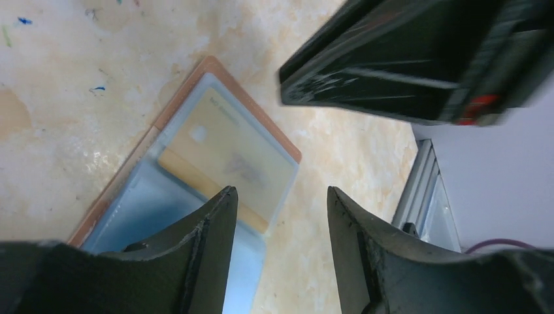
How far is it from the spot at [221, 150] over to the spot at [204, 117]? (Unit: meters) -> 0.023 m
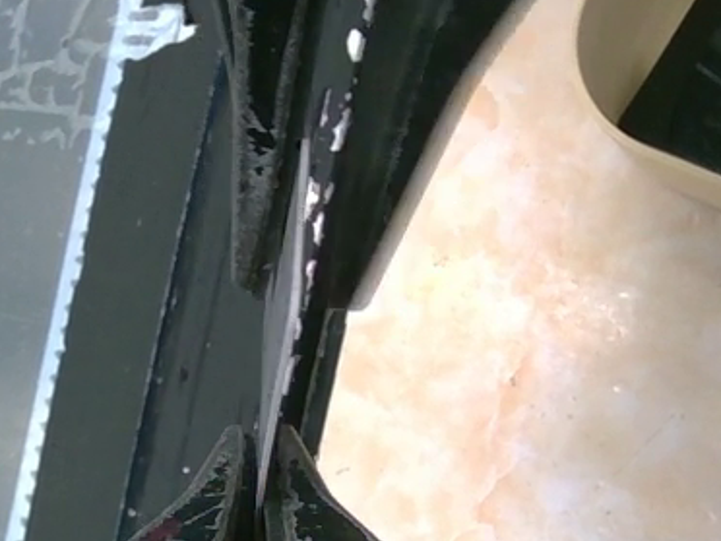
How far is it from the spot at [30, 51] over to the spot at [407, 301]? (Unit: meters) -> 0.233 m
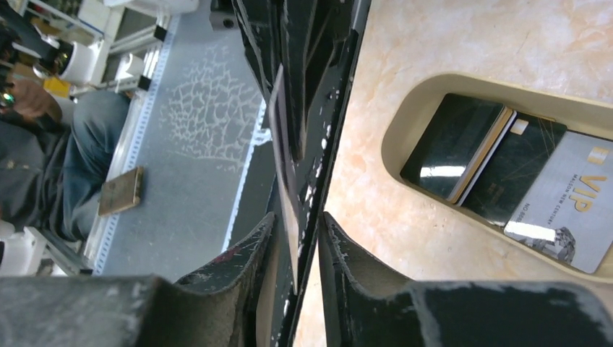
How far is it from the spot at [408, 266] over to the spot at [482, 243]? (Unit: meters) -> 0.064 m
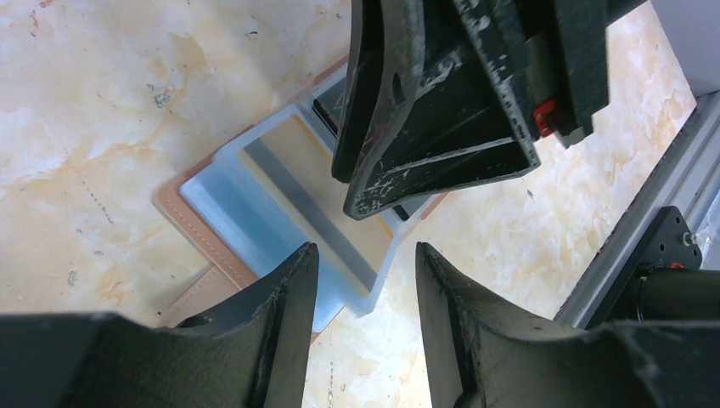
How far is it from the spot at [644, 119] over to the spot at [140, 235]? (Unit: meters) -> 0.430 m
